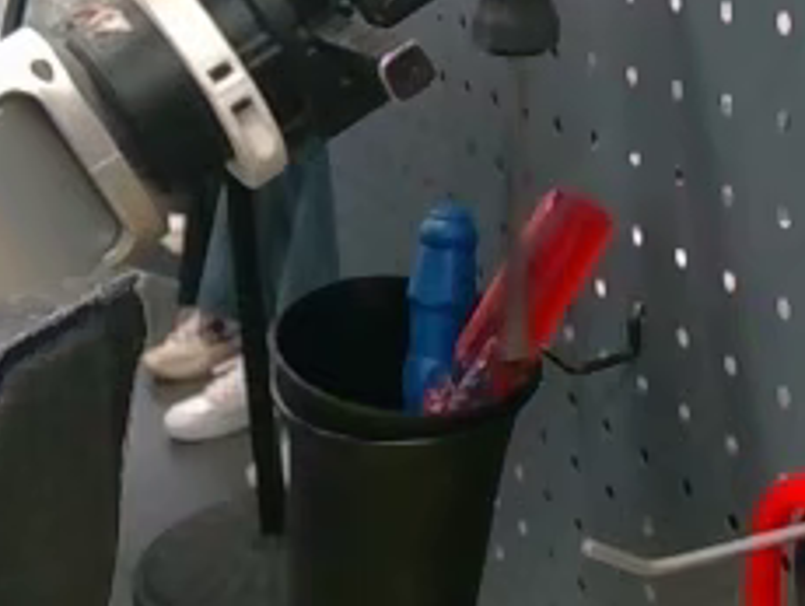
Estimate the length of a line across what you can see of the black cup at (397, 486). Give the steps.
Real size ≈ 6.3 cm
Opposite edges: (288, 486), (498, 486)
Apparent size = 498 - 288 = 210 px
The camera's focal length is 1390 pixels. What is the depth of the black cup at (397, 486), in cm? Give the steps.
Depth = focal length · real size / apparent size = 1390 · 6.3 / 210 = 41.7 cm
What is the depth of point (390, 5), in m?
0.363
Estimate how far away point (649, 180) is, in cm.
41.1
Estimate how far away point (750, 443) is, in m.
0.385
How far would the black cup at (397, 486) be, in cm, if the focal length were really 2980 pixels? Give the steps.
Depth = focal length · real size / apparent size = 2980 · 6.3 / 210 = 89.4 cm
